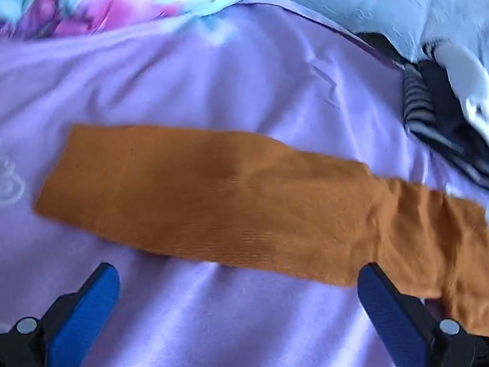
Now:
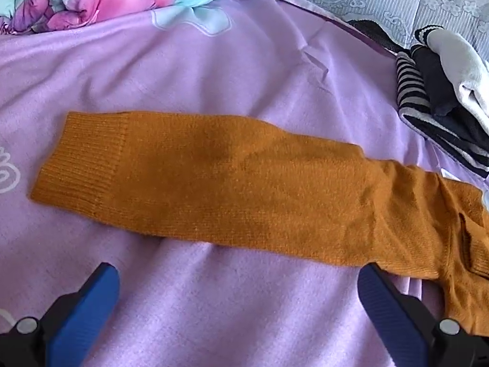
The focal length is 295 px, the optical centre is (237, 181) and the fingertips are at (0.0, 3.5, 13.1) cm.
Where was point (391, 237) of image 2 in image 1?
[395, 257]
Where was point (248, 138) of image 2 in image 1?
[255, 155]
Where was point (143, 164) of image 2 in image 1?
[149, 180]
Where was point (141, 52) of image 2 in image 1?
[148, 62]
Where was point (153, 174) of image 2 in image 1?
[159, 190]
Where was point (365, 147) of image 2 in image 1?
[372, 164]
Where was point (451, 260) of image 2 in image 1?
[454, 278]
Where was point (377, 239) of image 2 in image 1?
[381, 259]
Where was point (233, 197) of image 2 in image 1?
[239, 216]
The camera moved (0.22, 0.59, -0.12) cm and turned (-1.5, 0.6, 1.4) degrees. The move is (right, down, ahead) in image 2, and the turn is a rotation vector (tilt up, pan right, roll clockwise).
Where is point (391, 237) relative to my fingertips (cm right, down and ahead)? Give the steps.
Same point in image 1: (395, 257)
Lens distortion: too large to triangulate
Depth by eye ≈ 17.8 cm
Right of the camera ≈ 10.5 cm
Down from the camera ≈ 3.8 cm
From the fingertips = (right, down, depth) - fingertips = (10.5, 3.8, 17.8) - (0.0, 3.5, 13.1) = (10.5, 0.3, 4.7) cm
Would closing now pinch that exact spot? no
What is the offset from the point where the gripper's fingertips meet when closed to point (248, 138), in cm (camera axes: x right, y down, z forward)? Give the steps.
Same point in image 1: (255, 155)
Lens distortion: small
With the camera's turn undone = (255, 155) rotated by (1.5, -0.6, -1.4) degrees = (251, 147)
Shift in y = 147 - 138 = 9 px, too small to triangulate
Depth by eye ≈ 18.8 cm
Right of the camera = (x - centre x) · depth / focal length = (248 - 237) · 18.8 / 295 = 0.7 cm
Down from the camera = (y - centre y) · depth / focal length = (138 - 181) · 18.8 / 295 = -2.7 cm
From the fingertips = (right, down, depth) - fingertips = (0.7, -2.7, 18.8) - (0.0, 3.5, 13.1) = (0.7, -6.2, 5.7) cm
Would closing now pinch that exact spot? no
